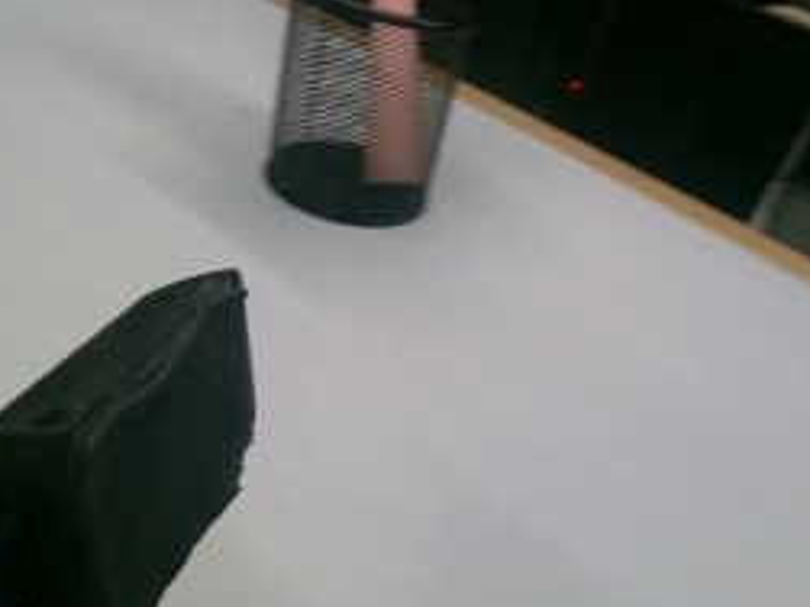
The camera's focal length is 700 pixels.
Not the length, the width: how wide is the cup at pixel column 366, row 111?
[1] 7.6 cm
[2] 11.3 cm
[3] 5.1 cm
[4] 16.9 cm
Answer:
[1]
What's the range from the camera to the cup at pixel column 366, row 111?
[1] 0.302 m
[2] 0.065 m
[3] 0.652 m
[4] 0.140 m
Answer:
[1]
